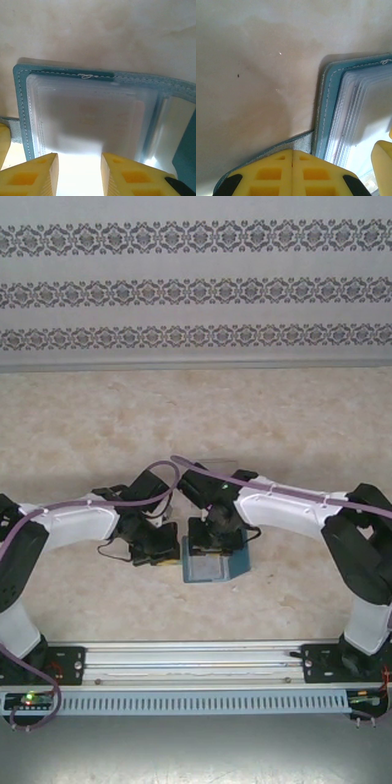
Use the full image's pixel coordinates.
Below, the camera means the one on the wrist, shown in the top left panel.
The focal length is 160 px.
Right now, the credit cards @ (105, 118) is 29mm from the gripper tips.
